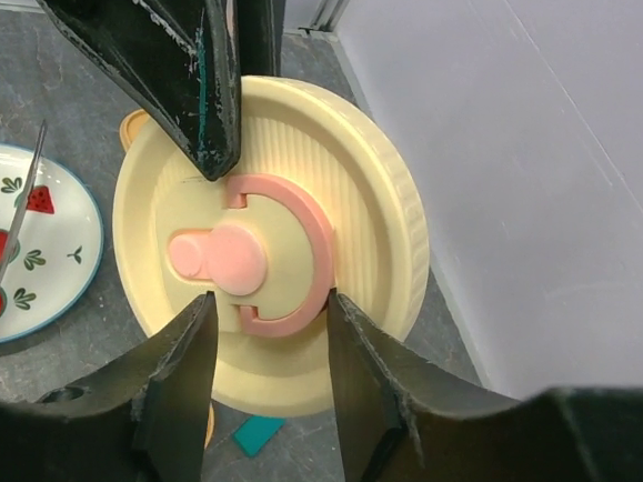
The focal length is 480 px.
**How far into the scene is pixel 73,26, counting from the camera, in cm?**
Approximately 14.8 cm.

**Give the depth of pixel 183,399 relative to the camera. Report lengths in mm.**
Approximately 89 mm.

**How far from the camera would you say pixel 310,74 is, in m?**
Approximately 0.729 m.

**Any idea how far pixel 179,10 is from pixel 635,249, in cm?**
Approximately 47.8 cm.

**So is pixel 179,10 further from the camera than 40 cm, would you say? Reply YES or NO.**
NO.

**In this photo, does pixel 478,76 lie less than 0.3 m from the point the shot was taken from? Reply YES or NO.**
NO.

